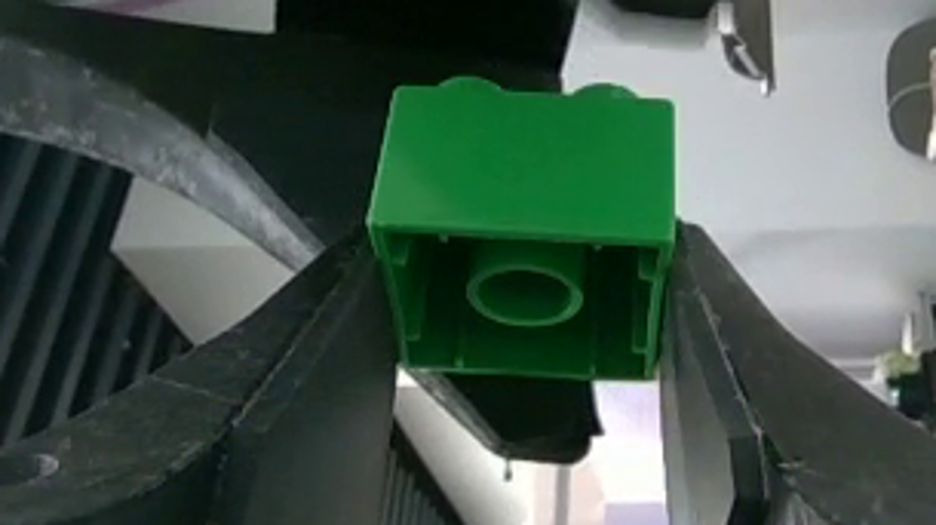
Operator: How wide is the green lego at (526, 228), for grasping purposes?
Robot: Maybe 3.0 centimetres.
